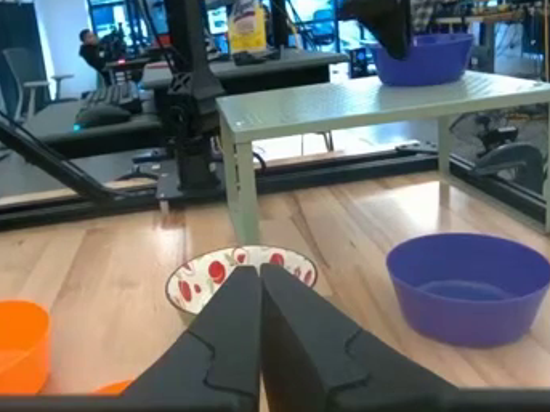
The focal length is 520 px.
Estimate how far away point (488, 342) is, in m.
0.375
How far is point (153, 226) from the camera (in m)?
0.696
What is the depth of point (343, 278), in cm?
50.2
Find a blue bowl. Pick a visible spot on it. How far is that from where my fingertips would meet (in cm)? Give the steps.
Where the fingertips would meet: at (261, 286), depth ≈ 10.9 cm
Blue bowl: at (433, 66), depth ≈ 57.8 cm
Ahead = object depth - fingertip depth = 57.8 - 10.9 = 46.9 cm
Right of the fingertips ≈ 23.7 cm
Down from the fingertips ≈ -16.4 cm
Distance = √(ahead² + right² + down²) = √(46.9² + 23.7² + (-16.4)²) = 55.0 cm
